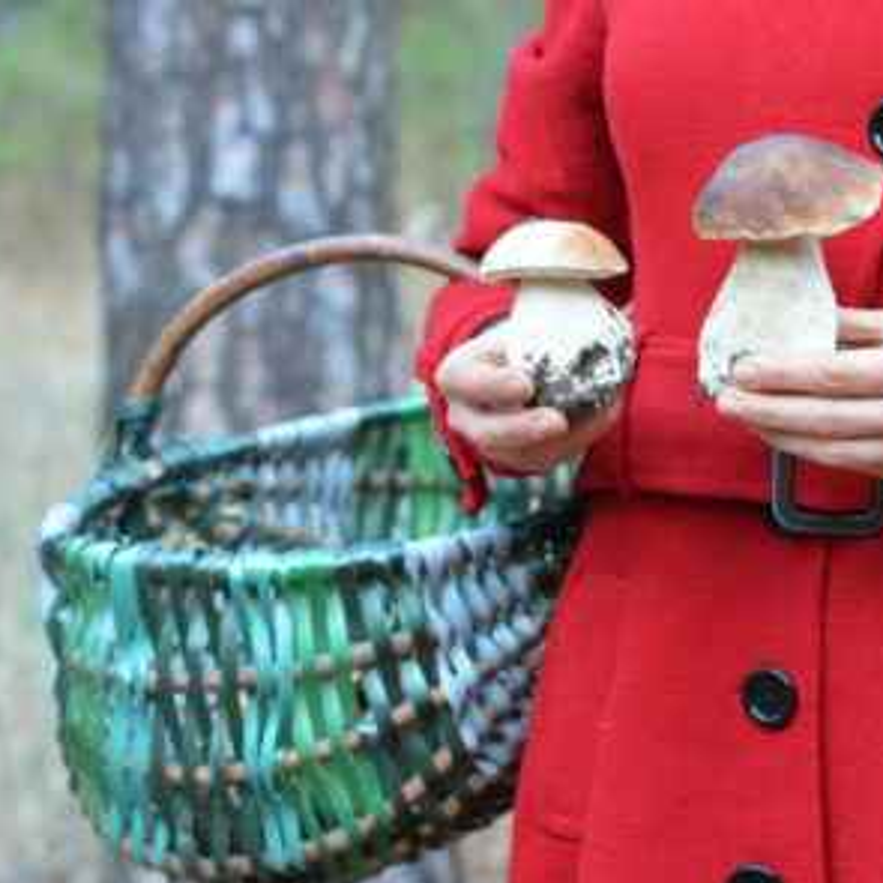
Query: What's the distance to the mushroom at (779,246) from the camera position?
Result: It's 53.5 in away.
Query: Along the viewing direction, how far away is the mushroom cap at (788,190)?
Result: 51.8 in from the camera.
